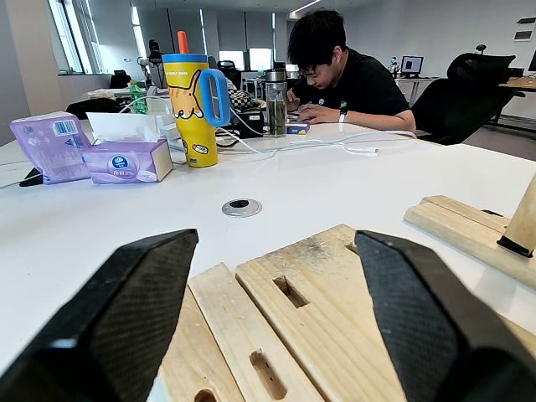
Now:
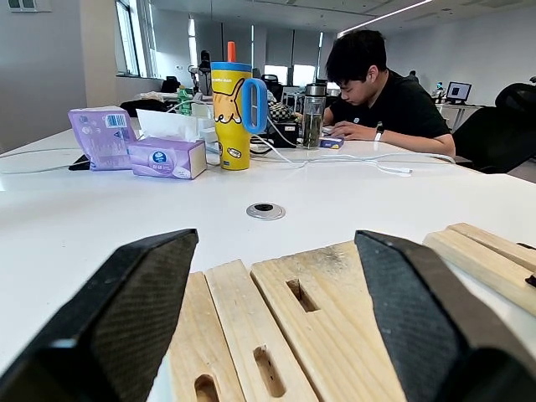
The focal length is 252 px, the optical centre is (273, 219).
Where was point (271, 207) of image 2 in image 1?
[247, 202]
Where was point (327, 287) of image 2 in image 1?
[313, 279]
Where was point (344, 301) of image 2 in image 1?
[331, 291]
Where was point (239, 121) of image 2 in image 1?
[200, 115]
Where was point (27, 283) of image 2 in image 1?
out of view
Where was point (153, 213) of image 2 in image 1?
[122, 225]
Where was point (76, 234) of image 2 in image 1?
[39, 259]
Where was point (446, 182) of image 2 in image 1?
[410, 158]
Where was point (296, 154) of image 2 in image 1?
[264, 143]
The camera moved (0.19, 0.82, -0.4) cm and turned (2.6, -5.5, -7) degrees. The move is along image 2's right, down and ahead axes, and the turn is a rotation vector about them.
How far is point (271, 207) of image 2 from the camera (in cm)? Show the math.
Same point in image 1: (247, 202)
Lens distortion: small
Corrected for the turn = (247, 202) rotated by (-2.6, 5.5, 7) degrees = (273, 212)
Parallax in y = 212 − 207 = 5 px, too small to triangulate
Depth ≈ 38.8 cm
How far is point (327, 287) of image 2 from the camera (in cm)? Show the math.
Same point in image 1: (313, 279)
Lens distortion: small
Corrected for the turn = (313, 279) rotated by (-2.6, 5.5, 7) degrees = (330, 299)
Parallax in y = 299 − 287 = 12 px
Pixels from centre = 299 − 219 = 80 px
Depth = (focal length × move down − pixels from centre × move ahead) ÷ parallax = (252 × 0.82 − 80 × (-0.4)) ÷ 12 = (206.64 − (-32)) ÷ 12 = 238.64 ÷ 12 = 19.9 cm
